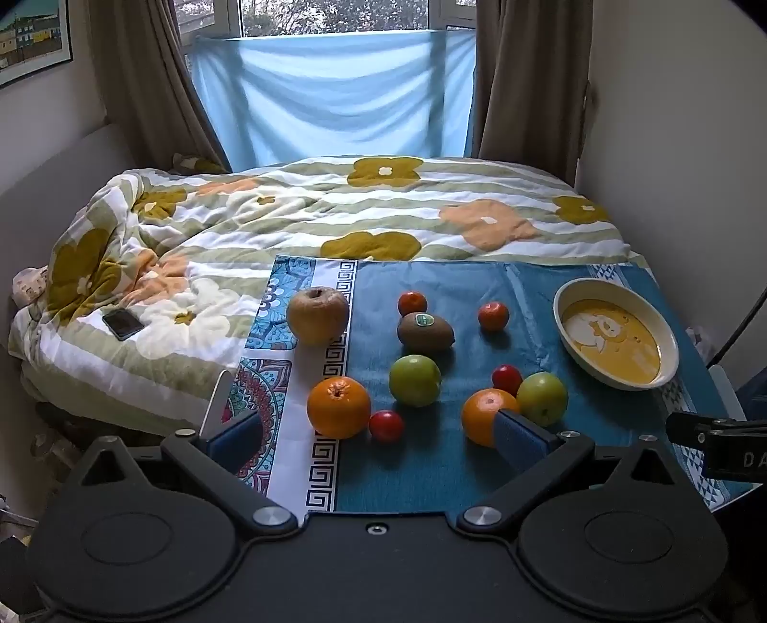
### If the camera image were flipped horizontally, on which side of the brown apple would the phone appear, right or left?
right

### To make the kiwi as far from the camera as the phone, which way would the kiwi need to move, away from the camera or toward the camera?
away from the camera

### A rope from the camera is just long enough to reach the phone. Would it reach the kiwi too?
yes

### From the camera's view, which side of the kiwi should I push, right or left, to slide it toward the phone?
right

